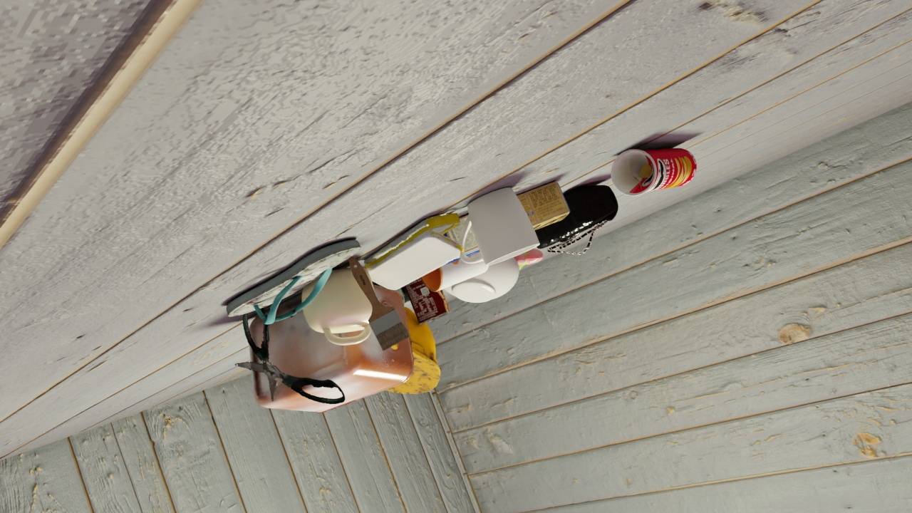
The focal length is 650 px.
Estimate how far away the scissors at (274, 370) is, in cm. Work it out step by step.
Edge pixels: (242, 316), (343, 402)
Actual span parallel to the image plane: about 21.0 cm
Span in pixels = sqrt((343 - 242)^2 + (402 - 316)^2) = 133 px
Distance = focal length * actual span / span in pixels = 650 * 21.0 / 133 = 102.6 cm
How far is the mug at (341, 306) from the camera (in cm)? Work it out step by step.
Edge pixels: (352, 273), (309, 327)
Actual span parallel to the image plane: about 10.5 cm
Span in pixels = sqrt((352 - 309)^2 + (327 - 273)^2) = 69 px
Distance = focal length * actual span / span in pixels = 650 * 10.5 / 69 = 98.9 cm
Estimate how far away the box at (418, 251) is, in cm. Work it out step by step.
Edge pixels: (365, 269), (459, 219)
Actual span parallel to the image plane: about 15.7 cm
Span in pixels = sqrt((459 - 365)^2 + (269 - 219)^2) = 106 px
Distance = focal length * actual span / span in pixels = 650 * 15.7 / 106 = 96.3 cm
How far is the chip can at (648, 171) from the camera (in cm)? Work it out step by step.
Edge pixels: (611, 170), (697, 167)
Actual span parallel to the image plane: about 13.9 cm
Span in pixels = sqrt((697 - 611)^2 + (170 - 167)^2) = 86 px
Distance = focal length * actual span / span in pixels = 650 * 13.9 / 86 = 105.1 cm
